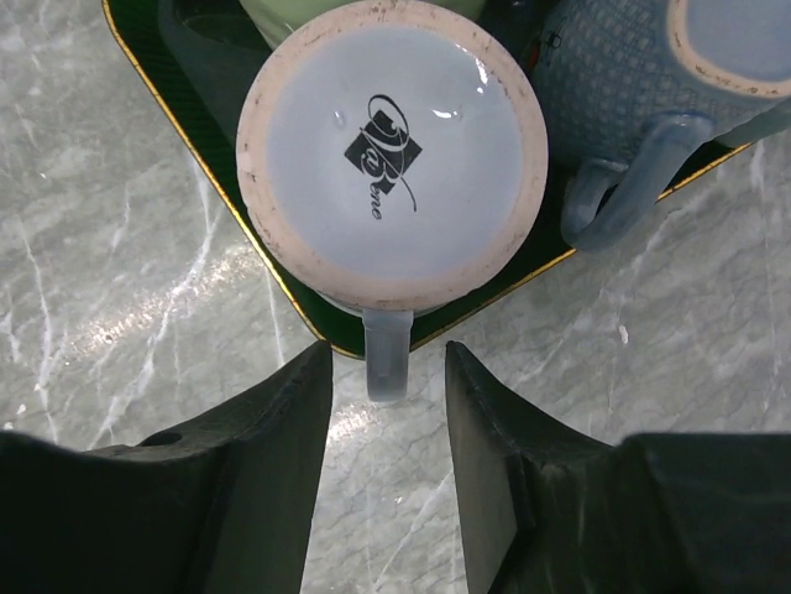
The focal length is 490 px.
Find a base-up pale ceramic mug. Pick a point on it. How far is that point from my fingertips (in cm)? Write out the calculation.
Where the fingertips would meet: pixel (387, 354), depth ≈ 14.9 cm
Base-up pale ceramic mug: pixel (391, 141), depth ≈ 11.0 cm
Forward = object depth - fingertip depth = 11.0 - 14.9 = -3.9 cm
Right of the fingertips ≈ 0.2 cm
Down from the fingertips ≈ -5.3 cm
Total distance = sqrt(forward^2 + right^2 + down^2) = sqrt((-3.9)^2 + 0.2^2 + (-5.3)^2) = 6.6 cm
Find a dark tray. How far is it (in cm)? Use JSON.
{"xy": [174, 77], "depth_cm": 18.5}
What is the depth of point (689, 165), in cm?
18.4
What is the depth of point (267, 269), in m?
0.21
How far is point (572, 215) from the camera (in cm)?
17.9
